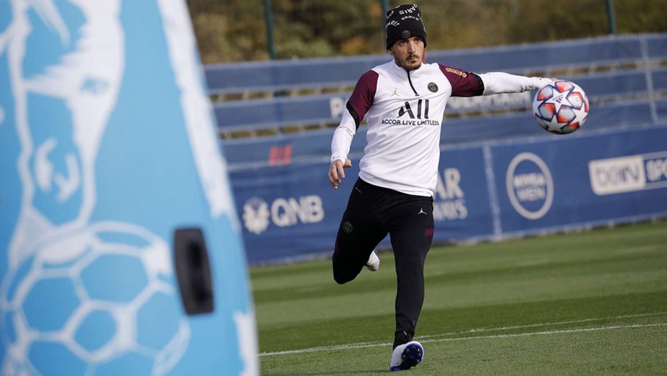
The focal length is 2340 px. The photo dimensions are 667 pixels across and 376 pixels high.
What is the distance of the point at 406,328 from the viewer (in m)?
12.7

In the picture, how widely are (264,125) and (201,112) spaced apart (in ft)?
131

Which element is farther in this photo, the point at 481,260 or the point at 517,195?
the point at 517,195

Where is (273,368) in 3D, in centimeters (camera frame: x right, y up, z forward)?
(-38, -112, 1455)

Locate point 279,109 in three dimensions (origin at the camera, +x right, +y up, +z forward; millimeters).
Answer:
(-1065, 1542, 45844)

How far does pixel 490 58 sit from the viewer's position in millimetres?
49469

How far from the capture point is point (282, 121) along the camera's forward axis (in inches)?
1810

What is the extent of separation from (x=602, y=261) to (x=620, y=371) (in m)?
17.2

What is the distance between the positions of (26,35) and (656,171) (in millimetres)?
39484

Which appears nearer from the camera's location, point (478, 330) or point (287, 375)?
point (287, 375)

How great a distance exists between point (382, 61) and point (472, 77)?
31.8 metres

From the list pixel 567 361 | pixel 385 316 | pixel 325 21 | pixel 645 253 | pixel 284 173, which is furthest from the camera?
pixel 325 21

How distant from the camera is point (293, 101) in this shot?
4616 centimetres

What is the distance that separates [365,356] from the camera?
1487 centimetres

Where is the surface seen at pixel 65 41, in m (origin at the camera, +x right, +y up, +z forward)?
(-0.62, 0.34, 5.45)

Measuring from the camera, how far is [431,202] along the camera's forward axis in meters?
13.7

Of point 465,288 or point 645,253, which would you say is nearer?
point 465,288

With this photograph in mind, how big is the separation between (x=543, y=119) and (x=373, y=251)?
4.38 ft

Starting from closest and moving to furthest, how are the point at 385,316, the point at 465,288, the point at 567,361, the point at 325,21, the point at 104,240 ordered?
the point at 104,240 → the point at 567,361 → the point at 385,316 → the point at 465,288 → the point at 325,21

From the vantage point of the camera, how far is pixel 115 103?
5383 mm

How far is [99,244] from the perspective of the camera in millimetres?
5254

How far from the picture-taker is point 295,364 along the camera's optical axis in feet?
48.4

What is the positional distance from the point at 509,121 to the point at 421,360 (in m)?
36.9
